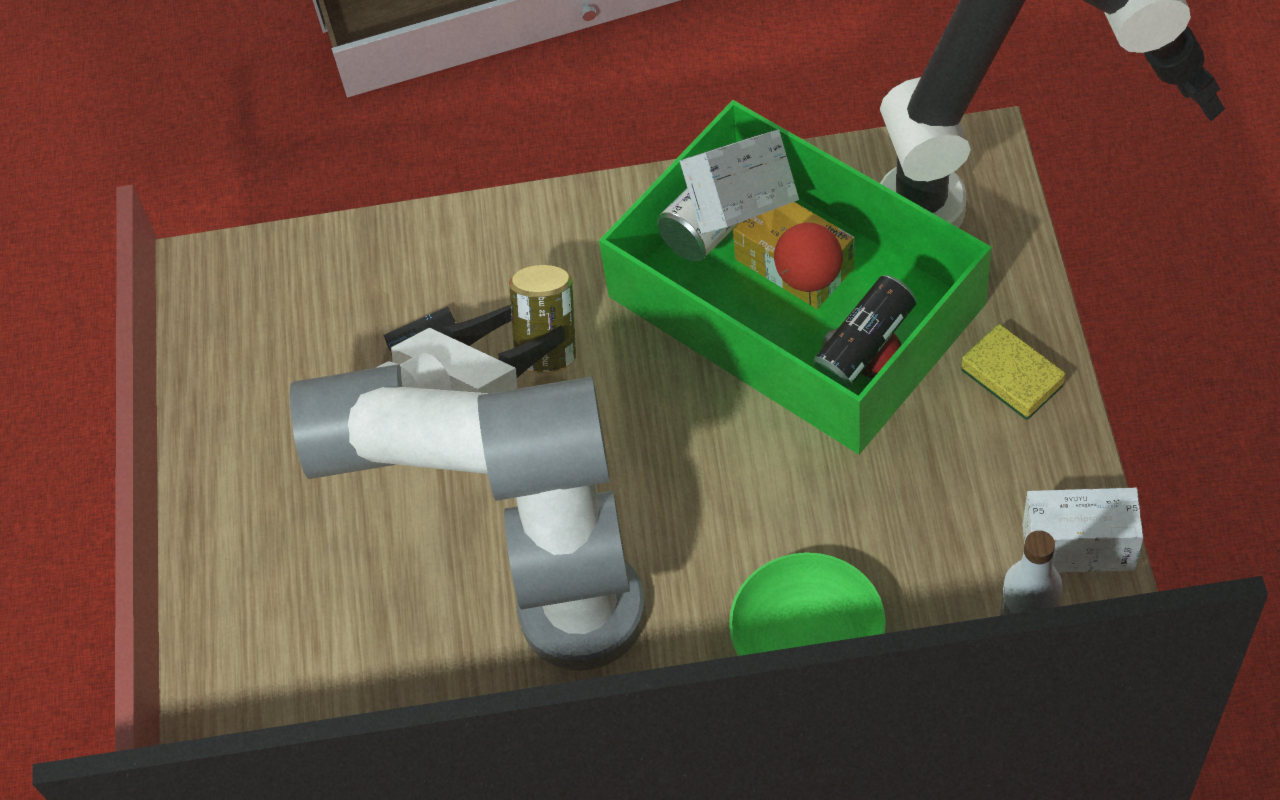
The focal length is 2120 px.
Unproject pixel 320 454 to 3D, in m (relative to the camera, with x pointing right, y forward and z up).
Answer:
(-0.344, 2.284, -0.059)

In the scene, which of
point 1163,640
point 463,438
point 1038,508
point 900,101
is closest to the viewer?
point 1163,640

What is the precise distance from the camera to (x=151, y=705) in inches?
92.47

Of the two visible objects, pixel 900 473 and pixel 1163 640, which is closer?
pixel 1163 640

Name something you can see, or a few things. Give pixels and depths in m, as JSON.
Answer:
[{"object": "box", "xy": [1088, 527], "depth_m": 2.309}, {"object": "sponge", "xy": [1013, 371], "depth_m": 2.481}]

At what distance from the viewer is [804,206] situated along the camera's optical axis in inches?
104.76

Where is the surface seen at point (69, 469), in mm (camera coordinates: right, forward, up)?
(-890, 3310, -108)

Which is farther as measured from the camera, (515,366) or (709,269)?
(709,269)

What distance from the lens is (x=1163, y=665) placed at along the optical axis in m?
2.061

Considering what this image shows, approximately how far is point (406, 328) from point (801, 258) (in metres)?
0.497

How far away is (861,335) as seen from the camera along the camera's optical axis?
7.922 ft

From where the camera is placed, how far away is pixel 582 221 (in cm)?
268.2

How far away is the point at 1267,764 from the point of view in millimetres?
2900

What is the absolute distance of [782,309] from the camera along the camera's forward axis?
258.4 centimetres

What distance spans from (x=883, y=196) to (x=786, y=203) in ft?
0.380

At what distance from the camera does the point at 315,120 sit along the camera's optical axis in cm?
363.4

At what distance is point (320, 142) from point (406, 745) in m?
1.816

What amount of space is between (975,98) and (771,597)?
4.708 feet
